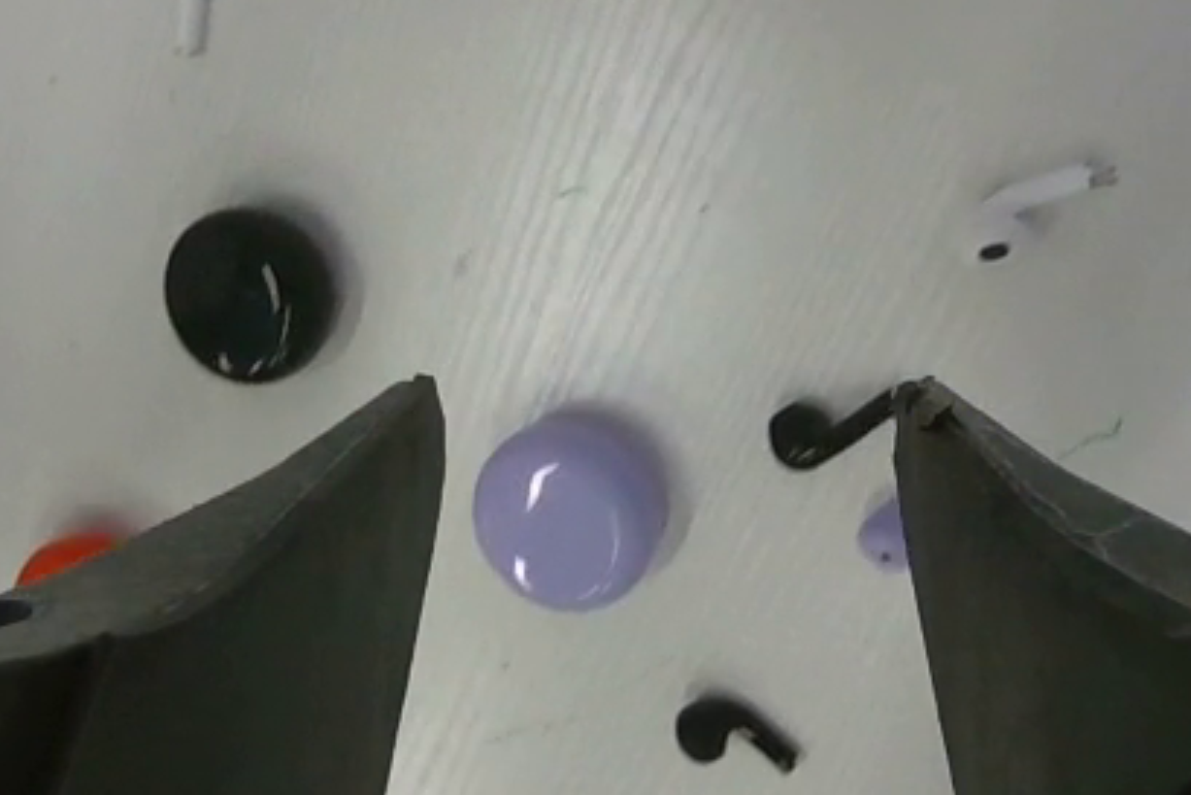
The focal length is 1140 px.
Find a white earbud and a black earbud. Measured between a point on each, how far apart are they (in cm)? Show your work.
White earbud: at (1003, 225), depth ≈ 24.9 cm
Black earbud: at (808, 438), depth ≈ 26.9 cm
Difference across the image ≈ 6.4 cm
Depth difference = 26.9 − 24.9 = 2.0 cm
Total distance = √(difference across the image² + depth difference²) = √(6.4² + 2.0²) = 6.7 cm
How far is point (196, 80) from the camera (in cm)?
31.3
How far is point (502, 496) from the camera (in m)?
0.287
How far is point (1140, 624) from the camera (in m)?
0.073
